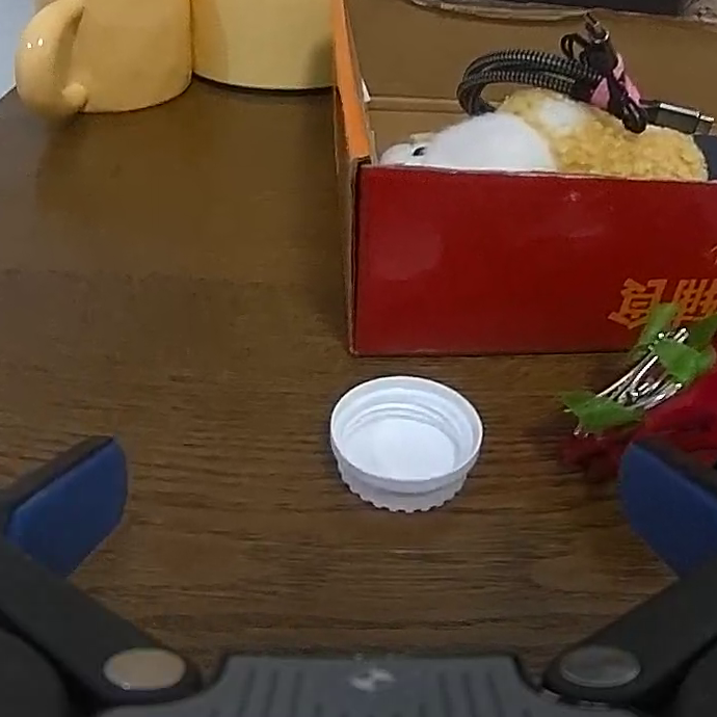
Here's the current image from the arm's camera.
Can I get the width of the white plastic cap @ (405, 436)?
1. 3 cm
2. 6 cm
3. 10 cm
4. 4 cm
4.
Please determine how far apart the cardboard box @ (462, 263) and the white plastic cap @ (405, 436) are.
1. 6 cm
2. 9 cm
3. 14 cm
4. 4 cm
1.
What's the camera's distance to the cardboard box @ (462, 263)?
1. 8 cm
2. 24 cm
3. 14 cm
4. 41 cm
2.
